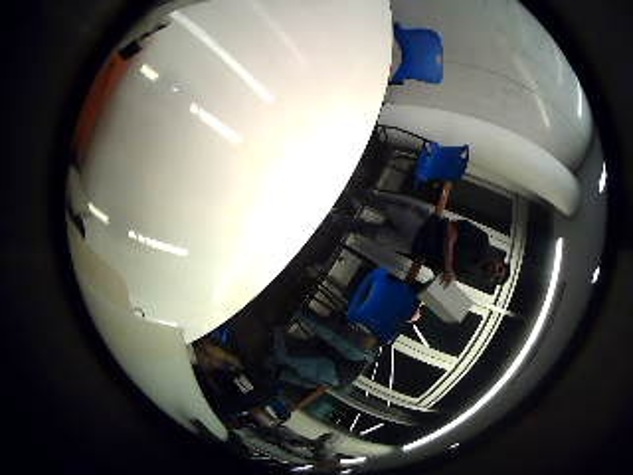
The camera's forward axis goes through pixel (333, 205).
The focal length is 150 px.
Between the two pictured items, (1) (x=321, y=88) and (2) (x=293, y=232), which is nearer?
(1) (x=321, y=88)

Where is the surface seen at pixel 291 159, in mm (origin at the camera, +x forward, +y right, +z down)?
(175, -52, -51)

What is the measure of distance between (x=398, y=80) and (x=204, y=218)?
1259 millimetres

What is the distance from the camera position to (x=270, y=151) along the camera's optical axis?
14.9 centimetres

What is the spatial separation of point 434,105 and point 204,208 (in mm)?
2032

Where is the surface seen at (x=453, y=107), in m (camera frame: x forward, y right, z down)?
(1.121, 1.295, -1.000)

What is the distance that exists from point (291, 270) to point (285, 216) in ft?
4.843

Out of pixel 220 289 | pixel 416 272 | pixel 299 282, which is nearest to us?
pixel 220 289

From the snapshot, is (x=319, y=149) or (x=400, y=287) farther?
(x=400, y=287)

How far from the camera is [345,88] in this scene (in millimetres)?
196

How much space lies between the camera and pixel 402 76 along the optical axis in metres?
0.771

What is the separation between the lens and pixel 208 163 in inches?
4.15

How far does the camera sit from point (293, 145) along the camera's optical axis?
17.0cm

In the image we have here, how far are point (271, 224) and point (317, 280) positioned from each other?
6.258 ft

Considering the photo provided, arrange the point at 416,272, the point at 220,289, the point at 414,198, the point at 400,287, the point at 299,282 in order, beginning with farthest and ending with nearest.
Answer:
1. the point at 414,198
2. the point at 299,282
3. the point at 416,272
4. the point at 400,287
5. the point at 220,289

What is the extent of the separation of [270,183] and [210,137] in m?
0.080

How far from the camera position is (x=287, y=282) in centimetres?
143.5

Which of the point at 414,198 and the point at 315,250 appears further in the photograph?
the point at 414,198

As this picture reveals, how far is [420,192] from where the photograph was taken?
7.466 ft

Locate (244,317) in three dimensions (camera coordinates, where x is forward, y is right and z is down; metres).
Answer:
(1.057, -0.888, 1.159)

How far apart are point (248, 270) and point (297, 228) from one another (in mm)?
94

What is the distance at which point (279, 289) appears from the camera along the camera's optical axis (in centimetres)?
136.9

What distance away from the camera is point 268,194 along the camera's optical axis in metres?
0.165
